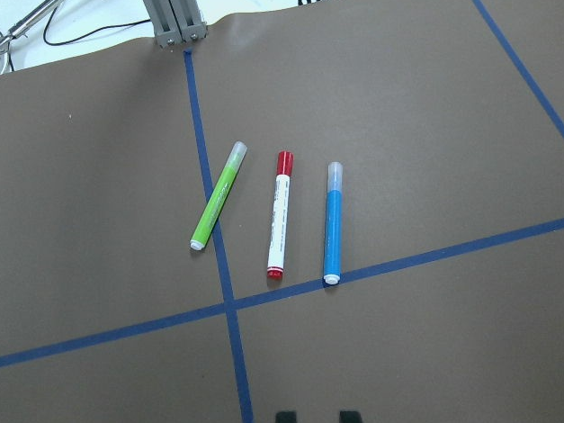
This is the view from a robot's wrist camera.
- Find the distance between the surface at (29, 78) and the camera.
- approx. 22.5 inches
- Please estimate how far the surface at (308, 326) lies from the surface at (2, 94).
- approx. 20.4 inches
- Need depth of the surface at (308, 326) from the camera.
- approx. 15.2 inches
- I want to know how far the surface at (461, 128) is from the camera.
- approx. 18.6 inches
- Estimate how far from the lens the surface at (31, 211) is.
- approx. 18.6 inches
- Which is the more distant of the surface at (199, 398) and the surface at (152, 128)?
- the surface at (152, 128)
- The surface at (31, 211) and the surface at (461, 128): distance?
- approx. 19.6 inches
